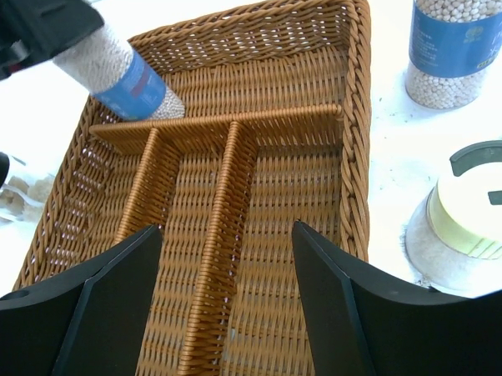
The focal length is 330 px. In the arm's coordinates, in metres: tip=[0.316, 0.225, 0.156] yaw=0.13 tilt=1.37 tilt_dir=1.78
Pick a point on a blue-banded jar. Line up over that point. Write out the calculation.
Blue-banded jar: at (456, 41)
Spot straight below the gripper: (296, 283)
Offset right in the picture ≈ 0.135 m
Offset up in the picture ≈ 0.126 m
Picture right, in the arm's axes = (cos(yaw), sin(yaw)) = (cos(0.13), sin(0.13)) = (0.992, 0.130)
Picture up, in the arm's axes = (-sin(yaw), cos(yaw)) = (-0.130, 0.992)
Move = offset right × picture right + offset up × picture up = 0.135 × (0.992, 0.130) + 0.126 × (-0.130, 0.992) = (0.118, 0.143) m
Target = tip + move = (0.316, 0.225) + (0.118, 0.143) = (0.434, 0.368) m
Length of the move = √(0.118² + 0.143²) = 0.185 m
Lined up before the move (within 0.02 m)? 0.185 ≥ 0.02, so no
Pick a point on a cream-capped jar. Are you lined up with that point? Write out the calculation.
Cream-capped jar: at (469, 228)
Spot straight below the gripper: (296, 283)
Offset right in the picture ≈ 0.099 m
Offset up in the picture ≈ -0.005 m (measured in the arm's xy plane; from this camera angle, the point appears above the landing spot)
Picture right, in the arm's axes = (cos(yaw), sin(yaw)) = (cos(0.13), sin(0.13)) = (0.992, 0.130)
Picture up, in the arm's axes = (-sin(yaw), cos(yaw)) = (-0.130, 0.992)
Move = offset right × picture right + offset up × picture up = 0.099 × (0.992, 0.130) + (-0.005) × (-0.130, 0.992) = (0.099, 0.008) m
Target = tip + move = (0.316, 0.225) + (0.099, 0.008) = (0.415, 0.233) m
Length of the move = √(0.099² + 0.008²) = 0.099 m
Lined up (within 0.02 m)? 0.099 ≥ 0.02, so no
